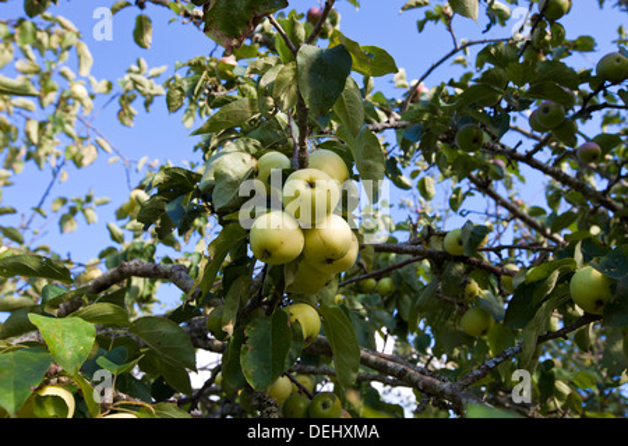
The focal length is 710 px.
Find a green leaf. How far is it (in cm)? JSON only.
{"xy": [341, 343], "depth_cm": 78.6}
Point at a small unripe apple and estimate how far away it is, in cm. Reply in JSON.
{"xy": [310, 195], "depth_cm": 68.8}
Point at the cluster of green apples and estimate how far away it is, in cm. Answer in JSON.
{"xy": [304, 220], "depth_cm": 70.5}
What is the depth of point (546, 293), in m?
0.88
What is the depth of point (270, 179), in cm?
75.3
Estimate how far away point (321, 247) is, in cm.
70.0
